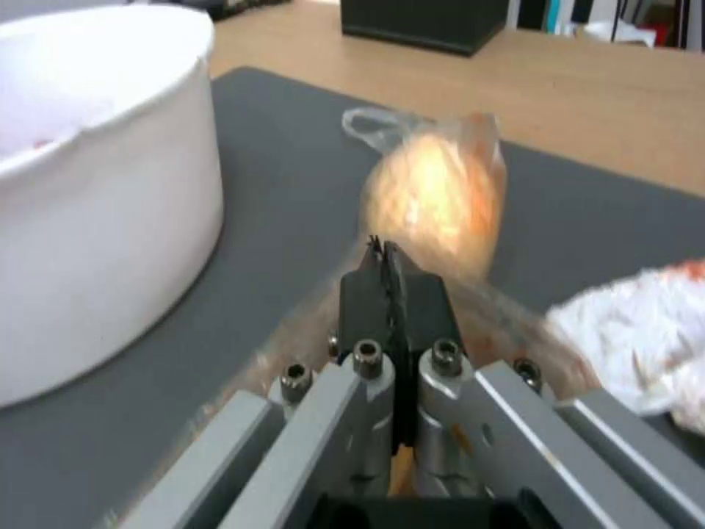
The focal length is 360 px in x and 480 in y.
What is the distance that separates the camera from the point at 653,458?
61 mm

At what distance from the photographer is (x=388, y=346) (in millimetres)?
99

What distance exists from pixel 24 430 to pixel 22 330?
0.051 metres

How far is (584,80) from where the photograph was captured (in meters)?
0.369

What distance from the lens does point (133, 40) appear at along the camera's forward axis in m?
0.263

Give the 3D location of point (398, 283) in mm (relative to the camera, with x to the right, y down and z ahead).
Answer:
(15, 5, 115)

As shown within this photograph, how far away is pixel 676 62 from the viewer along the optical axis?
375 mm

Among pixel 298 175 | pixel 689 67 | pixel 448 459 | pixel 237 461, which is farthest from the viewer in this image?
pixel 689 67

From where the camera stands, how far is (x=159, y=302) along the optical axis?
19.7cm

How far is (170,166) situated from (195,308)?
6.6 cm

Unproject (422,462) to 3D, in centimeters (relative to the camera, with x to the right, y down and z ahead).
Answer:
(1.8, 4.0, 9.4)

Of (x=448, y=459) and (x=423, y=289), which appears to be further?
(x=423, y=289)

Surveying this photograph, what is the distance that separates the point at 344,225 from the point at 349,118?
125 millimetres

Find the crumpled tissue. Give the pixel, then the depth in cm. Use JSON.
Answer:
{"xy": [647, 345], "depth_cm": 15.1}

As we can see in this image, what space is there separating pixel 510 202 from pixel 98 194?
0.235 metres

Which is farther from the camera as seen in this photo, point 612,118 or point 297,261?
point 612,118

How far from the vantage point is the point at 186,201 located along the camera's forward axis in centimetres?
19.3

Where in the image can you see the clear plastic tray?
[286,345]

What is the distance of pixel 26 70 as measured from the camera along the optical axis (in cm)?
26.0
